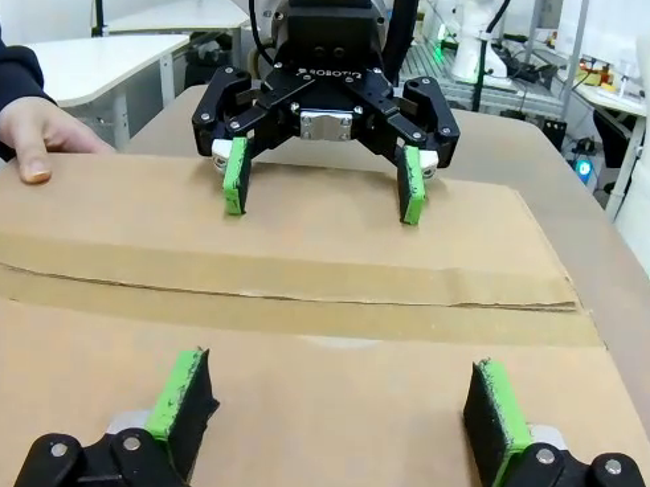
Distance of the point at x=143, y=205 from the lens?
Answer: around 9.4 in
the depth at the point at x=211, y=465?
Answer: around 4.8 in
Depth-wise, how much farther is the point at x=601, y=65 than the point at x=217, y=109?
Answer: around 48.4 in
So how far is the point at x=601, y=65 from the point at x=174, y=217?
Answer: around 70.7 in
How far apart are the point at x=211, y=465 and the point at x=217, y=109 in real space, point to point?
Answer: around 7.9 in
